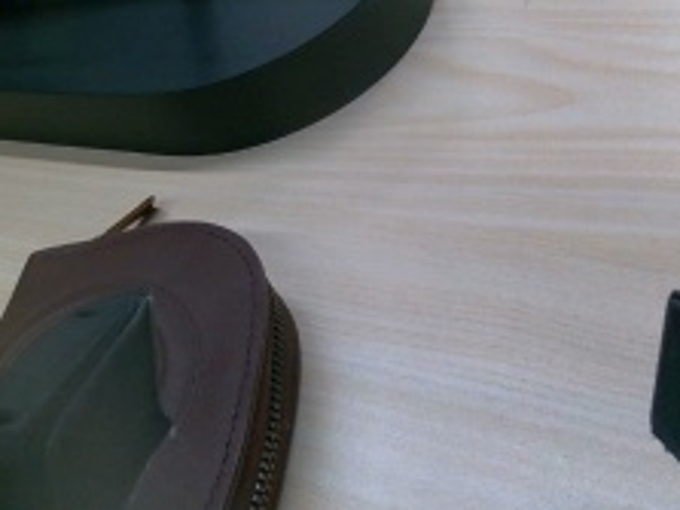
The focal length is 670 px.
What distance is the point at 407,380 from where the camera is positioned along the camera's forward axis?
0.541ft

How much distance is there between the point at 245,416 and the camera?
142mm

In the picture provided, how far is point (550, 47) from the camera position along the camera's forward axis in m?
0.217

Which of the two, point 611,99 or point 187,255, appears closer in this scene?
point 187,255

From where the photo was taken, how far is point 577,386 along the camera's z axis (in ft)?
0.496

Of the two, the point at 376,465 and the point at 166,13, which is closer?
the point at 376,465

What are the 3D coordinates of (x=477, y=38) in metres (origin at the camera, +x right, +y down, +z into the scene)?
(0.047, -0.074, 0.230)

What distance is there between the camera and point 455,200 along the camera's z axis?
0.193 metres

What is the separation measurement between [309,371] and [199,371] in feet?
0.110

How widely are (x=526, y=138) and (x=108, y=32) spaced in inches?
7.98

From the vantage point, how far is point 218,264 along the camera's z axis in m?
0.171

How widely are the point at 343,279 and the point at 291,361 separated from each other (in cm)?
3.1

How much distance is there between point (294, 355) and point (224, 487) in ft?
0.146

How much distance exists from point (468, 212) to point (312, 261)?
4.7 cm

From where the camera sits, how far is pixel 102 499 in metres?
0.077

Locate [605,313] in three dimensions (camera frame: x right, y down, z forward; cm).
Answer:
(6.5, 1.4, 16.0)

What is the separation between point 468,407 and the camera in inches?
6.15

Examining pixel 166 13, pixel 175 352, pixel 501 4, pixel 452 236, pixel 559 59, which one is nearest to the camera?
pixel 175 352

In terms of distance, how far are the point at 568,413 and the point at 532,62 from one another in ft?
0.392

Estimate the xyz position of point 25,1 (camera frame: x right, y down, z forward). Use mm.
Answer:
(-162, -131, 348)

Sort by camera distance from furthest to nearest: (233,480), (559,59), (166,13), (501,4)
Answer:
1. (166,13)
2. (501,4)
3. (559,59)
4. (233,480)

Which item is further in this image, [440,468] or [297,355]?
[297,355]

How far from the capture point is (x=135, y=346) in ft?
0.282
